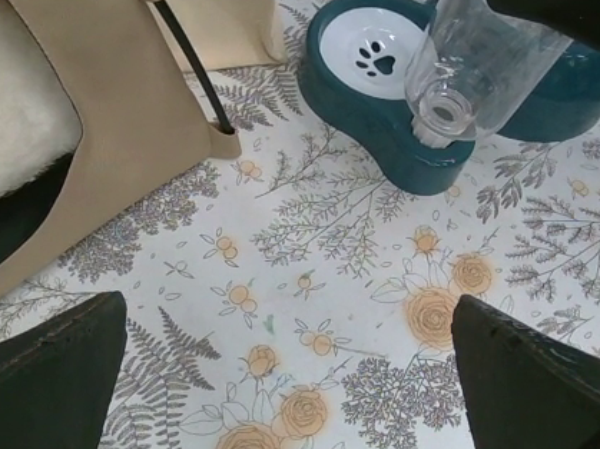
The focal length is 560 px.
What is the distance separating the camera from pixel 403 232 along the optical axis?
0.39 meters

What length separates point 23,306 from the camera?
1.092 ft

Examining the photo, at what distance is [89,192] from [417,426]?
0.772 feet

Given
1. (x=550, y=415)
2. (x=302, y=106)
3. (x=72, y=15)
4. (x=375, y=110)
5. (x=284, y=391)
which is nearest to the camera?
(x=550, y=415)

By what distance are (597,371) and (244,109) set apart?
352mm

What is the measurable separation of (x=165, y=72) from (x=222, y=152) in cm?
8.5

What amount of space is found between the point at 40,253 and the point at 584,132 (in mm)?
404

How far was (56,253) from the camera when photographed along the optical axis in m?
0.33

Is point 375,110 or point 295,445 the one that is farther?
point 375,110

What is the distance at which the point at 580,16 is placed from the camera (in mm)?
216

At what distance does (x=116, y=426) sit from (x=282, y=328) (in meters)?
0.11

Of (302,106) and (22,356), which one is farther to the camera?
(302,106)

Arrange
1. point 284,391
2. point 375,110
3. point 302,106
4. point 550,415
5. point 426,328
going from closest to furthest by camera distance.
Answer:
point 550,415 → point 284,391 → point 426,328 → point 375,110 → point 302,106

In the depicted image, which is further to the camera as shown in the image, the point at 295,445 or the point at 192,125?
the point at 192,125

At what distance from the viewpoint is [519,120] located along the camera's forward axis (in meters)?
0.42

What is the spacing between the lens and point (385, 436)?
1.066 ft

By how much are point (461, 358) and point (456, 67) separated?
206 mm

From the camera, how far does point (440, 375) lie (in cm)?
34.5

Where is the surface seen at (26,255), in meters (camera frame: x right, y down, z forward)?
(-0.149, 0.017, 0.301)

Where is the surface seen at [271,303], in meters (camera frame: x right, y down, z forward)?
(-0.018, 0.050, 0.352)

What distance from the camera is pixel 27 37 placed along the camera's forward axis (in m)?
0.30

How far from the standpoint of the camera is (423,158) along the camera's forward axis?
1.227ft

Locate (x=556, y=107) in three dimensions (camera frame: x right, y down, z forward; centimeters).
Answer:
(18.2, -8.3, 39.9)
